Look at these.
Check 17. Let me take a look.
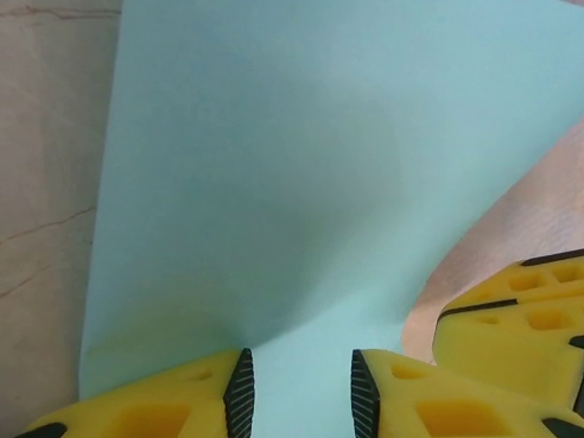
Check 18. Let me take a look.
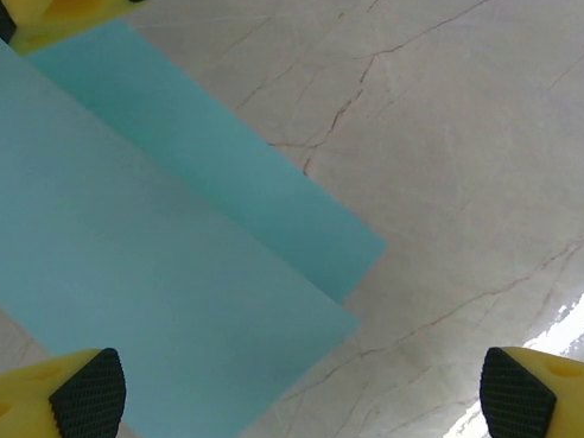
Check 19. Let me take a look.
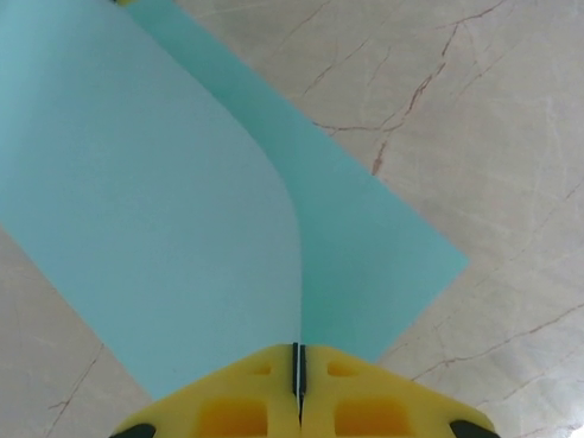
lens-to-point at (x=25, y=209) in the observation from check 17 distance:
62 millimetres
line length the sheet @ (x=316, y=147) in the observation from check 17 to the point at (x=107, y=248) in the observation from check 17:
43 millimetres
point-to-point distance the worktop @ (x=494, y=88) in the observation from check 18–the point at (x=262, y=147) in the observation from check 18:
76 millimetres
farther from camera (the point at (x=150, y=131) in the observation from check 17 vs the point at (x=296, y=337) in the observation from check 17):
the point at (x=296, y=337) in the observation from check 17
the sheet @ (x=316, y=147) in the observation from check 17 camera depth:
92 millimetres
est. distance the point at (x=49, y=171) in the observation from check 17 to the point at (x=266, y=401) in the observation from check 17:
72 millimetres
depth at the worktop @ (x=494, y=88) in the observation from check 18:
144 millimetres
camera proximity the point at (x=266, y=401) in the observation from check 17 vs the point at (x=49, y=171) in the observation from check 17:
the point at (x=49, y=171) in the observation from check 17
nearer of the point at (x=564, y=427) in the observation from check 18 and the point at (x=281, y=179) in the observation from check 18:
the point at (x=564, y=427) in the observation from check 18
